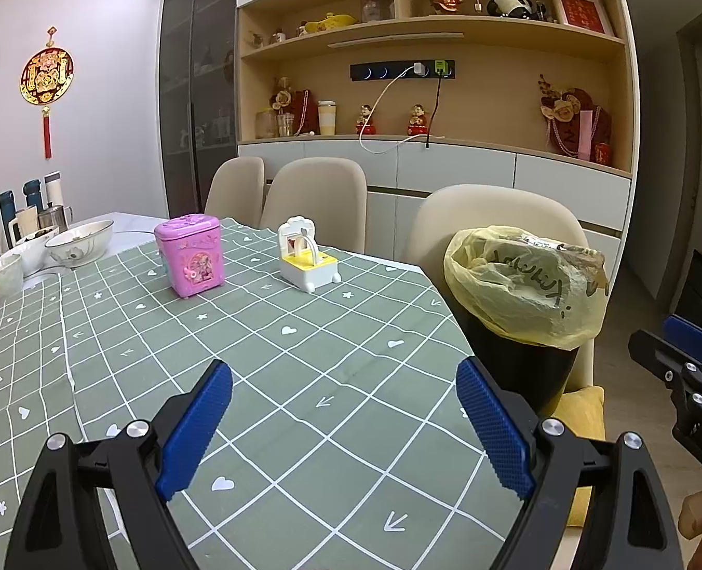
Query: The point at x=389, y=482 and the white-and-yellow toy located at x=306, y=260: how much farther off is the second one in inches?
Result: 9.6
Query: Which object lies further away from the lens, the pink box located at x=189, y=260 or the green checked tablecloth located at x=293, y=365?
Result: pink box
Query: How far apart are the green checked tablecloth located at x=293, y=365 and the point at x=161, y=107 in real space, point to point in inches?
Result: 86.8
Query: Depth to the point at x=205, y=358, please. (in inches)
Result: 10.8
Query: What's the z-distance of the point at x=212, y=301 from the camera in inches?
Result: 14.5
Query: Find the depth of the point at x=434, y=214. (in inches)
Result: 20.1
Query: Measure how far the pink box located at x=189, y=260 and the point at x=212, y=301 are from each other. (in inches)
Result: 2.3
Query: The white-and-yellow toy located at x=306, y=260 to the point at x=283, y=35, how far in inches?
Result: 61.9
